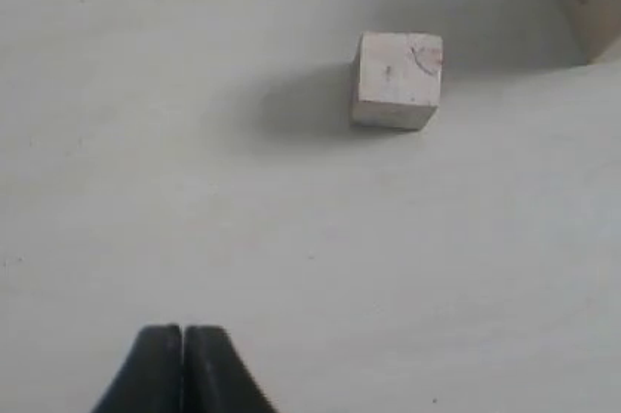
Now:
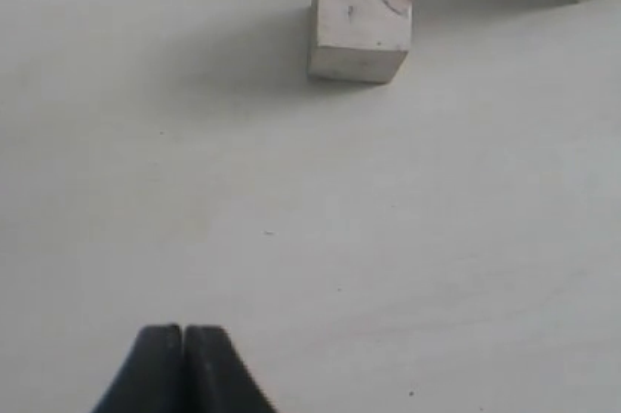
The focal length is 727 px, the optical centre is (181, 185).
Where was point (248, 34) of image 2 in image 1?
[299, 85]
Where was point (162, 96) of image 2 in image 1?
[223, 137]
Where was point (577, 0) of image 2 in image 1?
[590, 63]
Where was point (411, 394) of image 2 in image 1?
[433, 402]
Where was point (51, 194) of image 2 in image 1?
[126, 217]
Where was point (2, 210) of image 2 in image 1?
[84, 230]
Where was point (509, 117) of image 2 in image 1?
[527, 164]
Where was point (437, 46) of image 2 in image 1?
[465, 100]
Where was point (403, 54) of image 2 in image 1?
[433, 108]
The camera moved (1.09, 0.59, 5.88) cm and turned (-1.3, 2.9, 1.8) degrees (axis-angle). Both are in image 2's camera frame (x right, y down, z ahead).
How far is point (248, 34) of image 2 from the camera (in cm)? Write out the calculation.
In image 1: (299, 85)
Lens distortion: small
Corrected for the turn = (299, 85) rotated by (1.3, -2.9, -1.8) degrees = (258, 66)
Parallax in y = 66 - 34 = 32 px
Pixels from centre = 66 - 185 = -119 px
Depth = (focal length × move down - pixels from centre × move ahead) / parallax = (727 × 0.59 - (-119) × 5.88) / 32 = (428.93 - (-699.72)) / 32 = 1128.65 / 32 = 35.3 cm
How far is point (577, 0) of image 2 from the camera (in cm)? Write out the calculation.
In image 1: (590, 63)
Lens distortion: small
Corrected for the turn = (590, 63) rotated by (1.3, -2.9, -1.8) degrees = (540, 37)
Parallax in x = 540 - 577 = -37 px
Pixels from centre = 540 - 181 = 359 px
Depth = (focal length × move right - pixels from centre × move ahead) / parallax = (727 × 1.09 - 359 × 5.88) / (-37) = (792.43 - 2110.92) / (-37) = -1318.49 / (-37) = 35.6 cm
